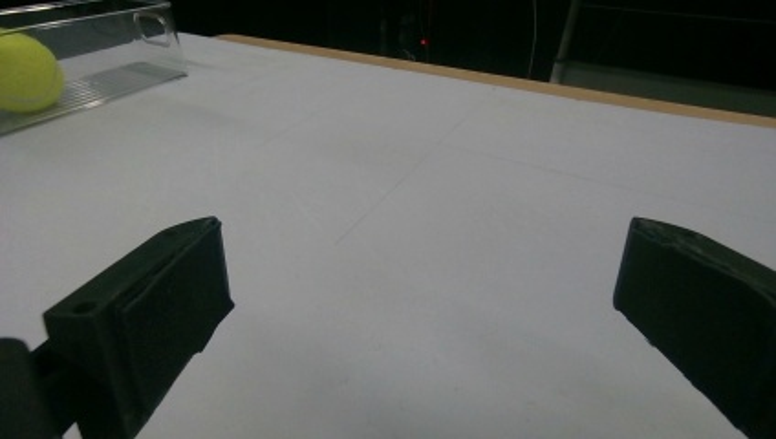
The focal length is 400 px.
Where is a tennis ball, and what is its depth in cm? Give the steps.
Pixel: (30, 72)
Edges: (32, 39), (32, 110)
Span in pixels = 110 - 39 = 71 px
True span ≈ 5.6 cm
Depth = focal length * true span / span in pixels = 400 * 5.6 / 71 = 31.5 cm
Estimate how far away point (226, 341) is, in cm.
16.5
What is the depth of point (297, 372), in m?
0.154
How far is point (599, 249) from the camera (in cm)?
21.0
